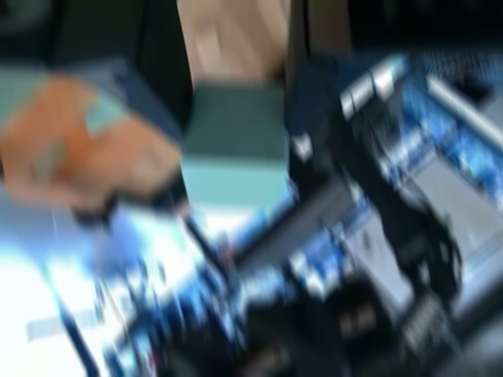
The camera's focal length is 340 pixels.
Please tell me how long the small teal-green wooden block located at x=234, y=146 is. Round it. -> 0.04 metres
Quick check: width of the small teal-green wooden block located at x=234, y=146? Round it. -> 0.03 metres
